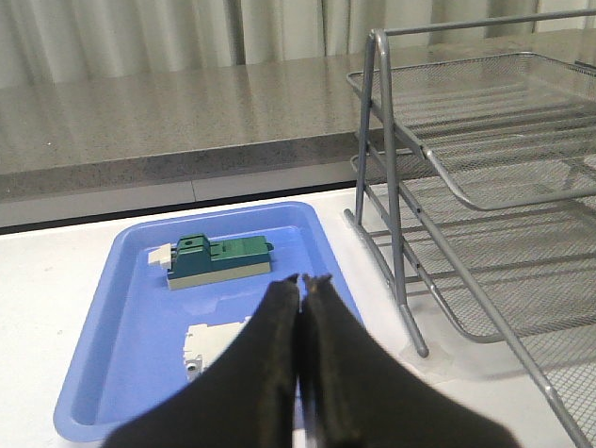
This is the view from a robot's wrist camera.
3D distance between the spot at (88, 419) and the spot at (433, 351): 0.306 m
3D distance between the spot at (344, 418) and the spot at (29, 195): 0.747 m
3D distance between the spot at (213, 261) and the spot at (37, 184): 0.337 m
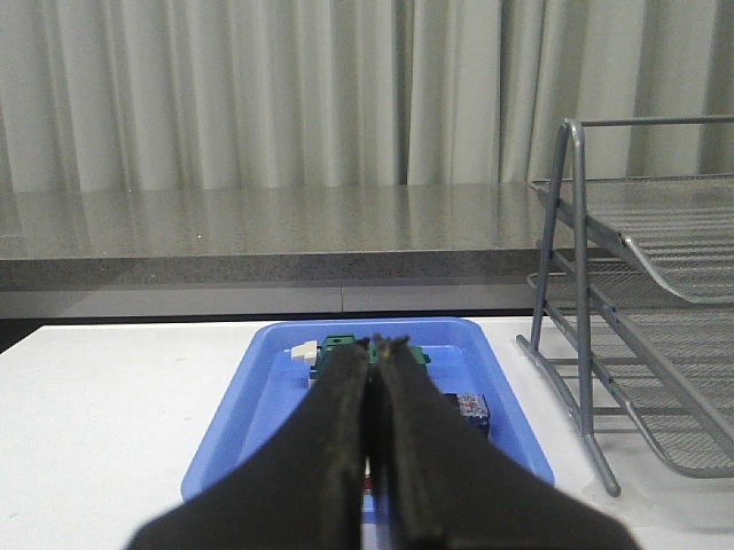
3D distance between the spot at (469, 402) and the spot at (305, 274): 0.350 m
3D distance between the spot at (346, 46) and the spot at (257, 180): 0.367 m
3D distance between the spot at (115, 63) and the spot at (435, 178): 0.776 m
